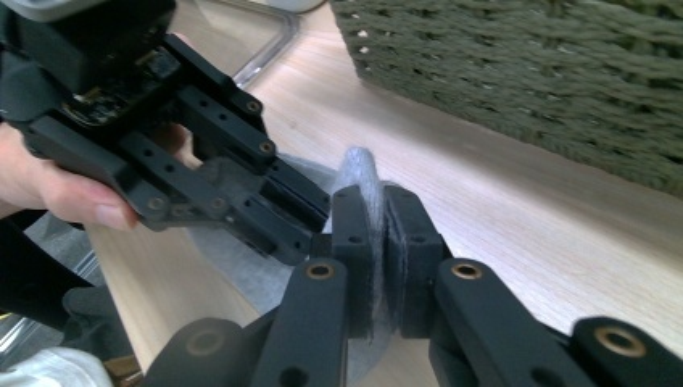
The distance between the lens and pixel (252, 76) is 10.7 inches.
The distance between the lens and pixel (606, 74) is 4.4 inches.
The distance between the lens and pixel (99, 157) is 5.0 inches.
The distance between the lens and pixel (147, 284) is 8.0 inches.
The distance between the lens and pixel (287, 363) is 1.9 inches.
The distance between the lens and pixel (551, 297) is 4.9 inches.
